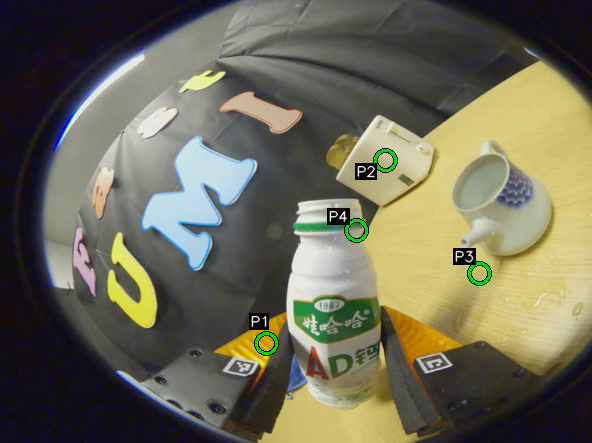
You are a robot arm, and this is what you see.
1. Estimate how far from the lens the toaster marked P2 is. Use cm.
36.0 centimeters
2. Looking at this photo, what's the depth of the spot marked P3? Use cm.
14.3 centimeters
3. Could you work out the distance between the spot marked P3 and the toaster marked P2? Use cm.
30.4 centimeters
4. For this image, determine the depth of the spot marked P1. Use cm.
9.2 centimeters
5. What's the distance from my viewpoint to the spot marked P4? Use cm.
9.9 centimeters
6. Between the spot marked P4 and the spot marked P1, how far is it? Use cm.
8.9 centimeters
